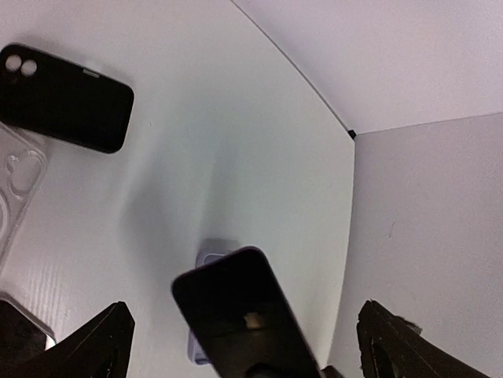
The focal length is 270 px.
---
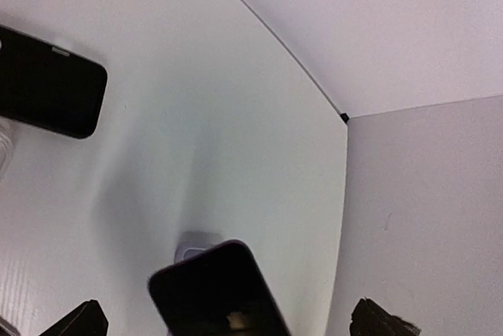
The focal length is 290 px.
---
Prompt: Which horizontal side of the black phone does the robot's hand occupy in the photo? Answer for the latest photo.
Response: right

